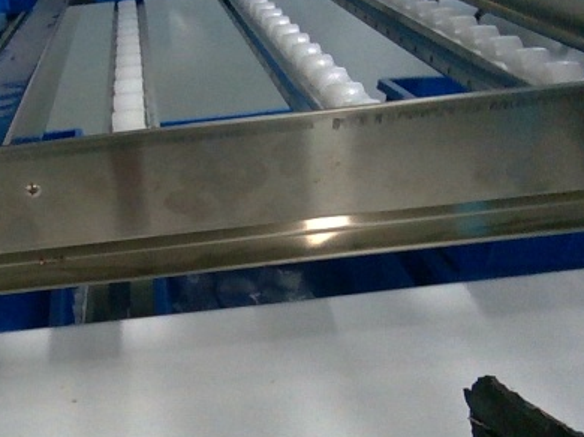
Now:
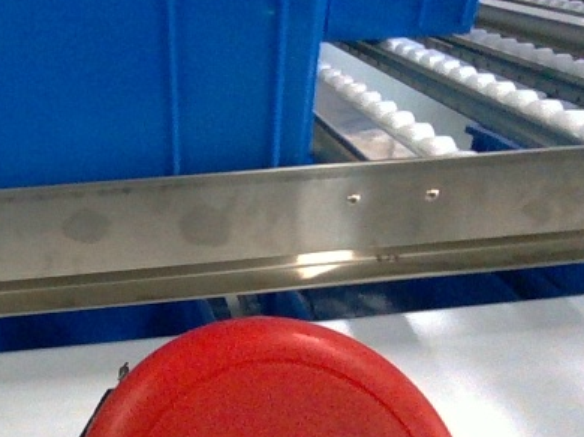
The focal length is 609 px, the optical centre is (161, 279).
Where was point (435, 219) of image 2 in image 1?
[52, 218]
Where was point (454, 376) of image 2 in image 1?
[141, 401]
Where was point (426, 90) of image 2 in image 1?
[249, 46]
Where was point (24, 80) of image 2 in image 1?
out of view
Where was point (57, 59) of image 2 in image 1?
out of view
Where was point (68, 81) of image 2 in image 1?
out of view
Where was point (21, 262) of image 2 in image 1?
out of view
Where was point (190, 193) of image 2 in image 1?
out of view
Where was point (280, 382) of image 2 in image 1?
out of view
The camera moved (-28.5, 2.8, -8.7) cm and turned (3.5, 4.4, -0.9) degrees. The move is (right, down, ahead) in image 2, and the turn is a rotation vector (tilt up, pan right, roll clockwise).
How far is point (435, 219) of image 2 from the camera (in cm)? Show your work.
Same point in image 1: (52, 218)
Lens distortion: small
With the camera's turn undone = (52, 218) rotated by (-3.5, -4.4, 0.9) degrees = (4, 253)
Shift in x = 4 - 435 = -431 px
Pixels from centre = 4 - 161 = -157 px
Depth = (focal length * move right - pixels from centre * move ahead) / shift = (609 * (-28.5) - (-157) * (-8.7)) / (-431) = (-17356.5 - 1365.9) / (-431) = -18722.4 / (-431) = 43.4 cm
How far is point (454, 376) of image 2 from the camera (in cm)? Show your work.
Same point in image 1: (141, 401)
Lens distortion: small
With the camera's turn undone = (141, 401) rotated by (-3.5, -4.4, 0.9) degrees = (91, 440)
Shift in x = 91 - 454 = -363 px
Pixels from centre = 91 - 161 = -70 px
Depth = (focal length * move right - pixels from centre * move ahead) / shift = (609 * (-28.5) - (-70) * (-8.7)) / (-363) = (-17356.5 - 609) / (-363) = -17965.5 / (-363) = 49.5 cm
